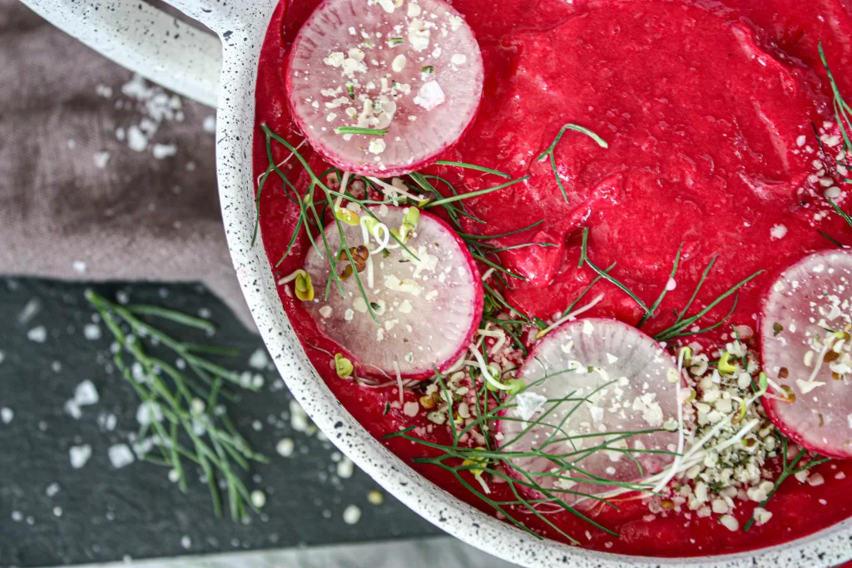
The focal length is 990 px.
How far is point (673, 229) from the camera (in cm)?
16.4
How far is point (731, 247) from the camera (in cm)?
16.5
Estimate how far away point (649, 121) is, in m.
0.164
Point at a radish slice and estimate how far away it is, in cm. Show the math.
Pixel: (398, 295)
Edges: (310, 249), (472, 333)
Size in pixels = √((472 - 310)² + (333 - 249)²) = 182 px
Actual size ≈ 3.0 cm
Depth = focal length · actual size / size in pixels = 990 · 3.0 / 182 = 16.3 cm
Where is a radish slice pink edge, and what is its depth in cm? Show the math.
Pixel: (598, 419)
Edges: (522, 478), (658, 344)
Size in pixels = √((658 - 522)² + (478 - 344)²) = 191 px
Actual size ≈ 3.2 cm
Depth = focal length · actual size / size in pixels = 990 · 3.2 / 191 = 16.6 cm
